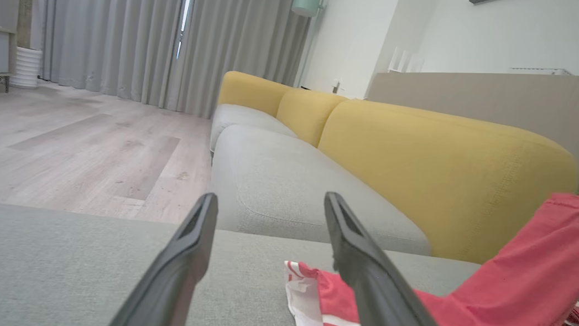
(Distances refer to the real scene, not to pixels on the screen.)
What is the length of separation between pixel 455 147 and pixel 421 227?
25.5 centimetres

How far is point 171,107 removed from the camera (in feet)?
11.043

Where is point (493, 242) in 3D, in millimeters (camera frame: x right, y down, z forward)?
(524, 205, 710)

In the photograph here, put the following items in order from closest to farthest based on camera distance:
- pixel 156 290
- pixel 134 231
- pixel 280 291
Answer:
1. pixel 156 290
2. pixel 280 291
3. pixel 134 231

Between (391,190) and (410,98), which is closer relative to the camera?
(391,190)

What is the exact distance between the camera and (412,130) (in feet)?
3.293

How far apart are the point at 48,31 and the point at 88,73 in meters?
0.566

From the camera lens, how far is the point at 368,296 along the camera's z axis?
0.067 m

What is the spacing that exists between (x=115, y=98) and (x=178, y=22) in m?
1.159

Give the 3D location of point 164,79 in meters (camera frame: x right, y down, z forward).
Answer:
(-1.540, -1.031, 3.261)

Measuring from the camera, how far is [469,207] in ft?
2.378

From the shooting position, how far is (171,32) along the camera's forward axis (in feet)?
10.360

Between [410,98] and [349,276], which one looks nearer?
[349,276]

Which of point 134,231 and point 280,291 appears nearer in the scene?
point 280,291

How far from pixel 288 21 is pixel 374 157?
9.591 feet

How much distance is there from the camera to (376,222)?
27.27 inches

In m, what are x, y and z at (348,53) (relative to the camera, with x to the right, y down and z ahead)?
(0.479, -0.904, 2.322)

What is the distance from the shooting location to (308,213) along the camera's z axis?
2.062ft

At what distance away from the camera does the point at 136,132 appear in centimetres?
200.5

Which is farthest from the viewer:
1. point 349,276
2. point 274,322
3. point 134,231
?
point 134,231

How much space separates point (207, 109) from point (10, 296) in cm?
349.7

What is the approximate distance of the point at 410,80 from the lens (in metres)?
1.561

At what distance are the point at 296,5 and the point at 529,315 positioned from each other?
329.3cm
